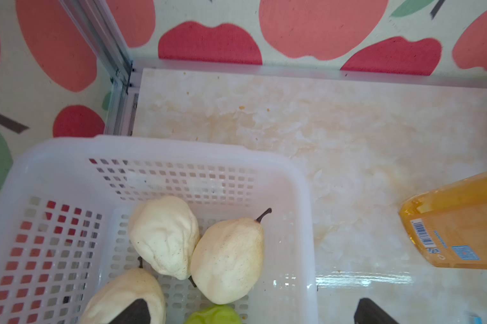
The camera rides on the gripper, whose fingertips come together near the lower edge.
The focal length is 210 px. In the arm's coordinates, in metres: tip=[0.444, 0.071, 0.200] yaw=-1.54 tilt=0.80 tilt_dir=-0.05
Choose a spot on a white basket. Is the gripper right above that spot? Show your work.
White basket: at (303, 232)
Where the gripper would land: (244, 285)
Gap right in the picture ≈ 0.051 m
Gap up in the picture ≈ 0.042 m
Picture right, in the arm's axes = (cos(yaw), sin(yaw)) = (cos(-1.54), sin(-1.54)) = (0.031, -1.000)
Picture up, in the arm's axes = (-sin(yaw), cos(yaw)) = (1.000, 0.031)
Move = gap right × picture right + gap up × picture up = 0.051 × (0.031, -1.000) + 0.042 × (1.000, 0.031) = (0.044, -0.050) m
Goal = tip + move = (0.444, 0.071) + (0.044, -0.050) = (0.488, 0.021) m
Length of the move = √(0.044² + (-0.050)²) = 0.067 m
Lined up (within 0.02 m)? 0.067 ≥ 0.02, so no
